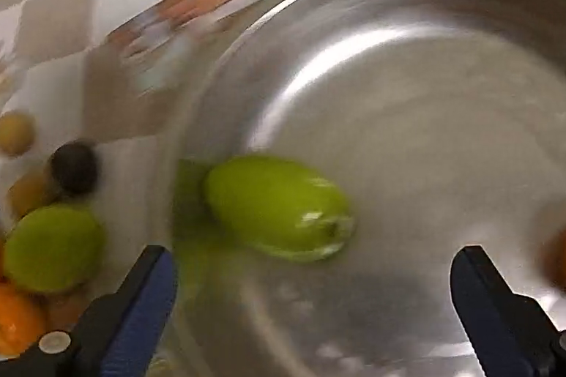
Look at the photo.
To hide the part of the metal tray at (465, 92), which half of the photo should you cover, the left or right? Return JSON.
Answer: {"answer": "right"}
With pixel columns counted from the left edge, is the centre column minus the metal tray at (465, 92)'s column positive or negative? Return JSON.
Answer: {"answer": "negative"}
